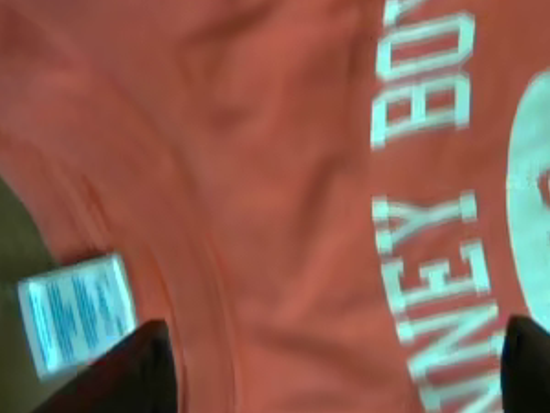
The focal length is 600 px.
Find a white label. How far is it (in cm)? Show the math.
Location: (77, 312)
Edges: (24, 333), (133, 301)
Size in pixels = sqrt((133 - 24)**2 + (333 - 301)**2) = 114 px
True size ~ 4.4 cm
Distance from the camera = focal length * true size / size in pixels = 600 * 4.4 / 114 = 23.2 cm
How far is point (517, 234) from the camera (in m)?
0.236
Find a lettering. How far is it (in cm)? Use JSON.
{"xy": [466, 33], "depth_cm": 23.0}
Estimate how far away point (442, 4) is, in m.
0.229
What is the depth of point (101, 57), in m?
0.226
